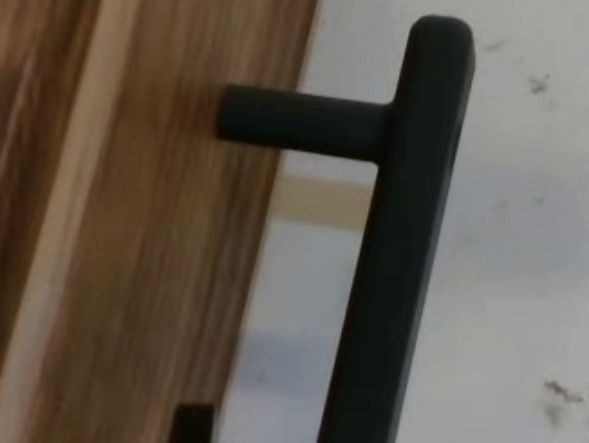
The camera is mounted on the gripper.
distance camera the handle located at column 391, row 295
(Unit: millimetres) 229 mm
distance camera pixel column 438, row 24
(Unit: millimetres) 247 mm
distance camera pixel column 107, row 71
(Unit: millimetres) 210 mm
distance camera pixel column 100, row 364
(Unit: millimetres) 224 mm
